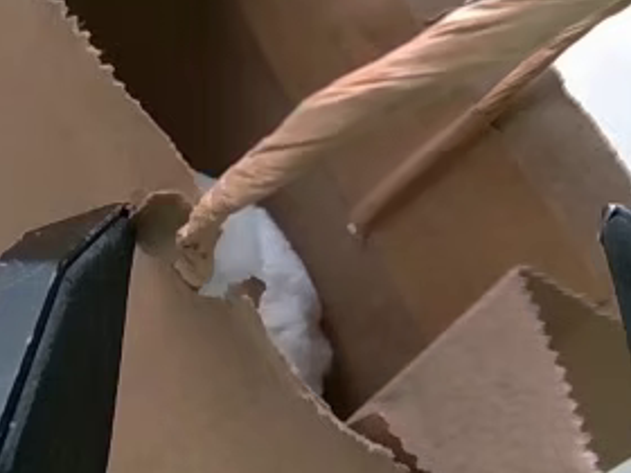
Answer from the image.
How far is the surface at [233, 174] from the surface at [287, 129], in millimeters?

8

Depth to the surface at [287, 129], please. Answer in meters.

0.091

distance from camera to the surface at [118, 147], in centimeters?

10.8

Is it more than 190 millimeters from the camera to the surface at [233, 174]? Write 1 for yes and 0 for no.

0

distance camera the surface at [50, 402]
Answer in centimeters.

7.1

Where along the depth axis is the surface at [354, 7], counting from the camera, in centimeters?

18.8

